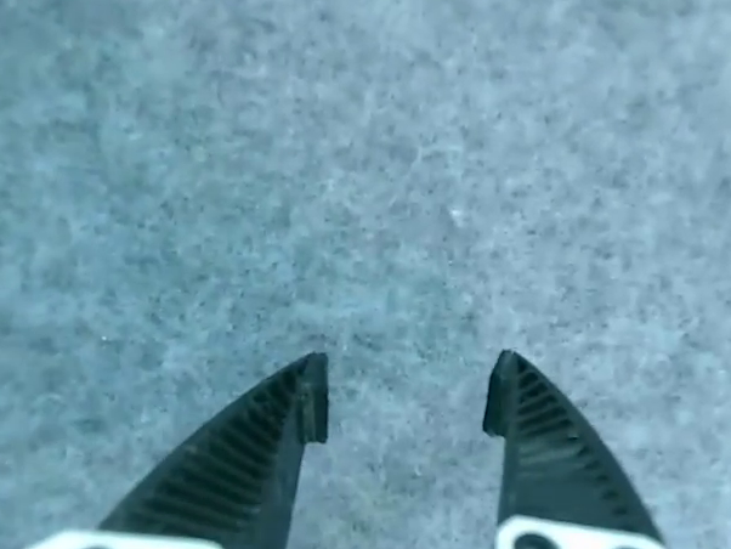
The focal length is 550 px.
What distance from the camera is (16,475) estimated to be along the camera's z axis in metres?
0.131

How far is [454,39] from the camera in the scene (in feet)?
0.415

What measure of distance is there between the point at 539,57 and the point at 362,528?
119mm

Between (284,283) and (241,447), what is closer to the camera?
(241,447)

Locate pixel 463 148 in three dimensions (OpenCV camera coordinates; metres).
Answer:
(0.023, -0.029, 0.127)

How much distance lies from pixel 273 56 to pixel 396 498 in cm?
10.8

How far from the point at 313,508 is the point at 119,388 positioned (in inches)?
2.12

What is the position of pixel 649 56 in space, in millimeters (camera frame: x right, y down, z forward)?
(66, -51, 127)

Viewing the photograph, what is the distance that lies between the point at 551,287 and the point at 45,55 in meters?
0.129

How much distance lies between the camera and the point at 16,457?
130 mm

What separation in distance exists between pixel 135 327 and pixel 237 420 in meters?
0.044

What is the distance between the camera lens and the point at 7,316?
0.129m

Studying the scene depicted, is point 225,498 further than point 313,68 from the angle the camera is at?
No

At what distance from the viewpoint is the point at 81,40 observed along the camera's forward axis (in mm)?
126

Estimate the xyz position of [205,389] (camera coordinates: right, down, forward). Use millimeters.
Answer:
(-38, 27, 130)

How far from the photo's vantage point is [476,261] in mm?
129

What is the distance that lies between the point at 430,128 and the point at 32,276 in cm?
9.9

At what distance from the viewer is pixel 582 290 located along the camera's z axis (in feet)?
0.426

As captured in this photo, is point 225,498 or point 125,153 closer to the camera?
point 225,498

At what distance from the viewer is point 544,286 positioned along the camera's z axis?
12.9cm

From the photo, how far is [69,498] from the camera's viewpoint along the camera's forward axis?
0.429 ft
